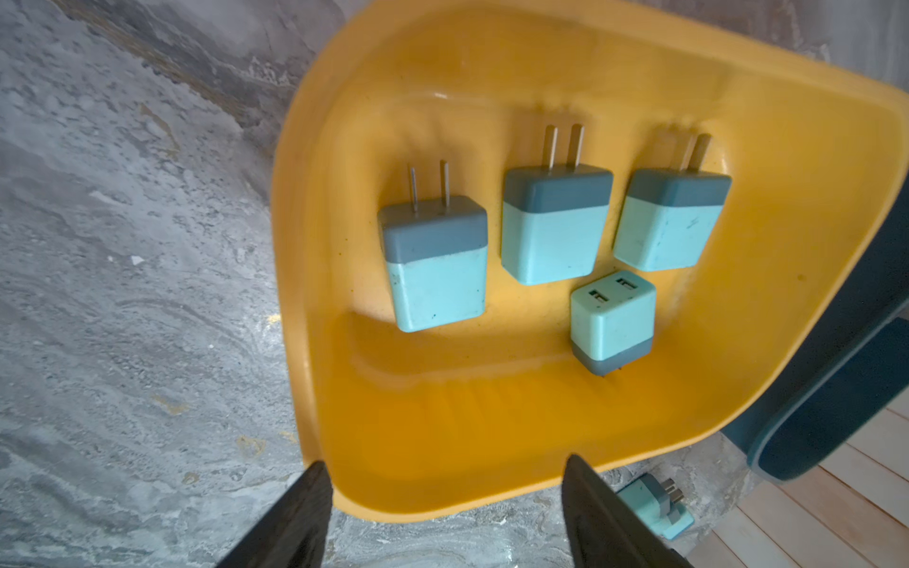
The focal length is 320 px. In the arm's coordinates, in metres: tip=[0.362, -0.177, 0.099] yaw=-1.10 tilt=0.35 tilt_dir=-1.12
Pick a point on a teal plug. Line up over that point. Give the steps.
Teal plug: at (556, 198)
Where the gripper would land: (394, 325)
Offset right in the picture ≈ 0.068 m
Offset up in the picture ≈ 0.060 m
Picture right, in the arm's axes = (cos(yaw), sin(yaw)) = (cos(-1.10), sin(-1.10)) = (0.454, -0.891)
Picture up, in the arm's axes = (-sin(yaw), cos(yaw)) = (0.891, 0.454)
Move = offset right × picture right + offset up × picture up = 0.068 × (0.454, -0.891) + 0.060 × (0.891, 0.454) = (0.084, -0.033) m
Target = tip + move = (0.362, -0.177) + (0.084, -0.033) = (0.446, -0.210) m
Distance to move = √(0.084² + (-0.033)²) = 0.090 m
Lined up to begin with (within 0.02 m)? 0.090 ≥ 0.02, so no
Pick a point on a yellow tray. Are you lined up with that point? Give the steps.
Yellow tray: at (443, 419)
Where the gripper would land: (394, 325)
Offset right in the picture ≈ 0.018 m
Offset up in the picture ≈ -0.043 m
Picture right, in the arm's axes = (cos(yaw), sin(yaw)) = (cos(-1.10), sin(-1.10)) = (0.454, -0.891)
Picture up, in the arm's axes = (-sin(yaw), cos(yaw)) = (0.891, 0.454)
Move = offset right × picture right + offset up × picture up = 0.018 × (0.454, -0.891) + (-0.043) × (0.891, 0.454) = (-0.030, -0.036) m
Target = tip + move = (0.362, -0.177) + (-0.030, -0.036) = (0.332, -0.213) m
Distance to move = √((-0.030)² + (-0.036)²) = 0.047 m
Lined up (within 0.02 m)? 0.047 ≥ 0.02, so no
